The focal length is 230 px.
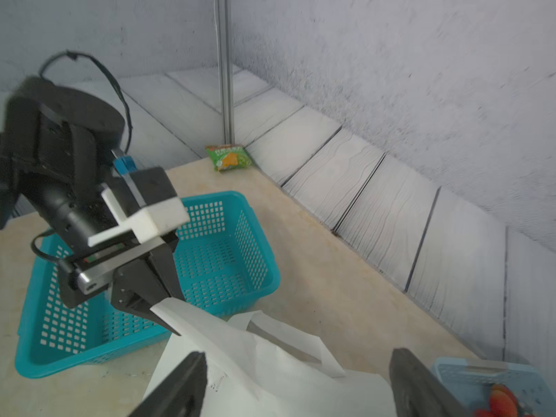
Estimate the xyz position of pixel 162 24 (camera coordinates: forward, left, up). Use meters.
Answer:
(0.645, 0.293, 0.438)

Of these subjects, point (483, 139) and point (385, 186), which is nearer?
point (483, 139)

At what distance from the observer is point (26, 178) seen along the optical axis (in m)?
0.224

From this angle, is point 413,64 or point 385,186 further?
point 385,186

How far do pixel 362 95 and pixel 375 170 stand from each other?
15.3 cm

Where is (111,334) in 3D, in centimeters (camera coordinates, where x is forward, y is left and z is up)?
(40.5, 27.9, -19.8)

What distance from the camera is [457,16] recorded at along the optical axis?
0.356m

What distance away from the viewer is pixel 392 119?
1.573 feet

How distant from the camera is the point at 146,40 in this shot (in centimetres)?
64.8

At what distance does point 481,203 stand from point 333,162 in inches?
12.41

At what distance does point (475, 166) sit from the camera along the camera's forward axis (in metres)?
0.410

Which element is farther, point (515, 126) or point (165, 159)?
point (165, 159)

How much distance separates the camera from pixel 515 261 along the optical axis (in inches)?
15.26

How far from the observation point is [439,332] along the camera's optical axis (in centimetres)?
47.8

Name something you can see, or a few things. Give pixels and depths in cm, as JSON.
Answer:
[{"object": "bag", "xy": [252, 361], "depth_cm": 20.3}]

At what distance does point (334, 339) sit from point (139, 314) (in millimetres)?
356

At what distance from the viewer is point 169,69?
71.6 cm

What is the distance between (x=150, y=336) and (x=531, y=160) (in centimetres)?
63.3
